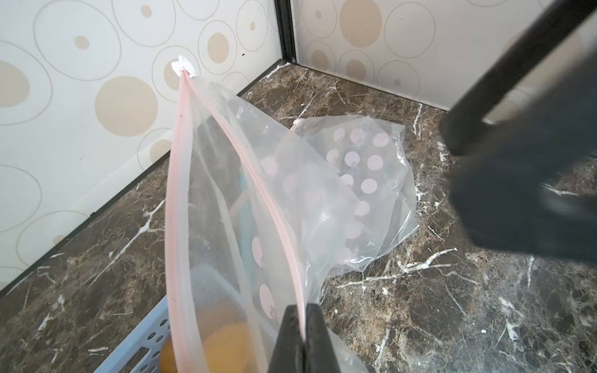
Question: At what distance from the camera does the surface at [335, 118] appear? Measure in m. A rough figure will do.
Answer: 0.45 m

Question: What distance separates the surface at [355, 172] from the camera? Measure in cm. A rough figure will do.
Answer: 41 cm

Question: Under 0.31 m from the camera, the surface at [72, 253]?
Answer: no

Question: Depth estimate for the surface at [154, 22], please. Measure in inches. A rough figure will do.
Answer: 17 in

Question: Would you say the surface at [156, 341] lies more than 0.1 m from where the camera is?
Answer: yes

